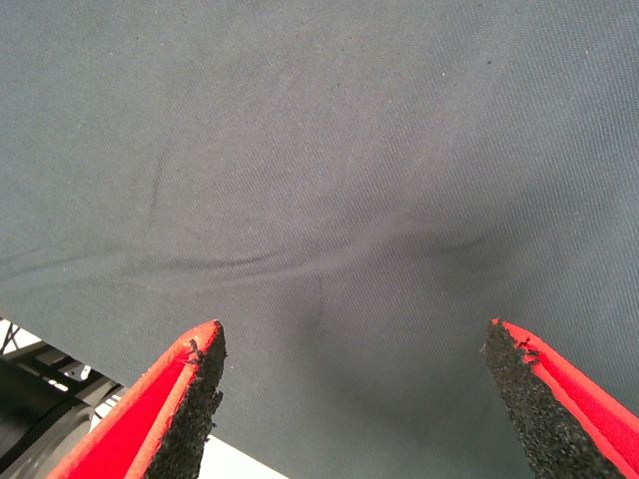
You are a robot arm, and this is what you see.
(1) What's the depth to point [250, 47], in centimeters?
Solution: It's roughly 13.4 cm from the lens.
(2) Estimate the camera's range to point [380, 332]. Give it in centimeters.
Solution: I'd estimate 15.4 cm.
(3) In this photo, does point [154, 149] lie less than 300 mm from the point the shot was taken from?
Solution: yes
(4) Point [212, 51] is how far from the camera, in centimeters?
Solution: 13.6 cm, roughly.
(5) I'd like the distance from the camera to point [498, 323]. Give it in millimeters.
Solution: I'd estimate 94 mm.
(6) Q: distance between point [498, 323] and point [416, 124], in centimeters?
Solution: Close to 7.4 cm.
